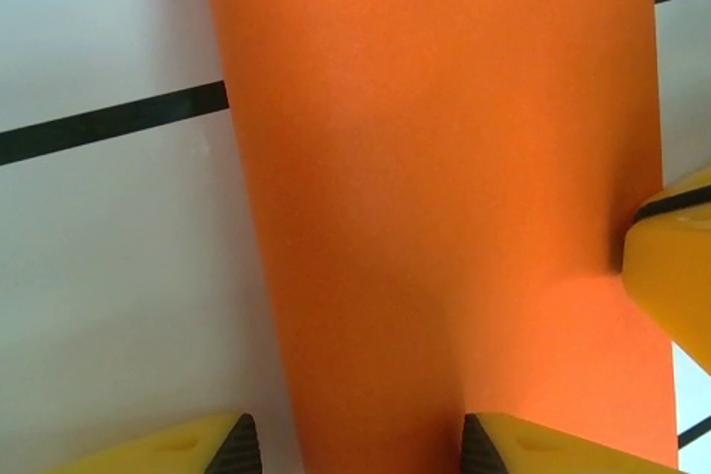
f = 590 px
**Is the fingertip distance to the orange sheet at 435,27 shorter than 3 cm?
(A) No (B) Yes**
(A) No

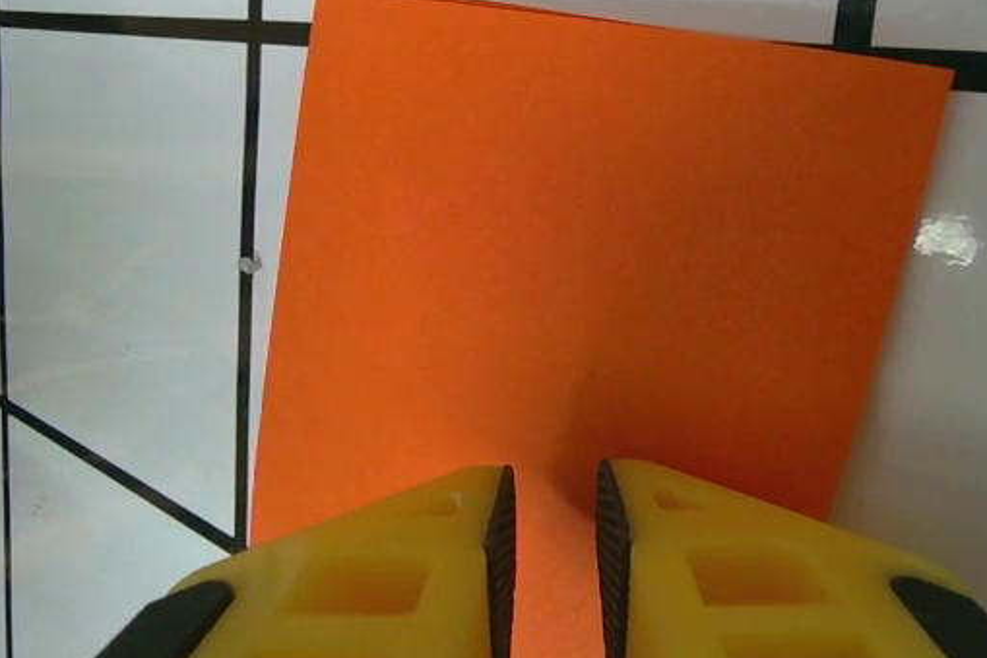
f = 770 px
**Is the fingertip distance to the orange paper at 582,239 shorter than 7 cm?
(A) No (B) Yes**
(B) Yes

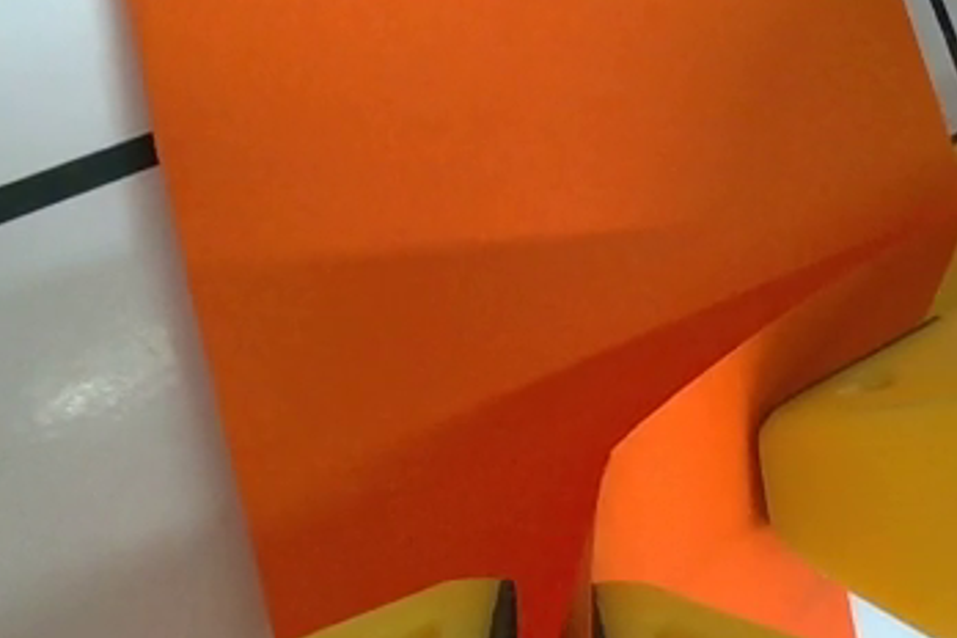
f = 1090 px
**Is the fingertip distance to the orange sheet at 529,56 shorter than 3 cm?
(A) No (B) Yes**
(A) No

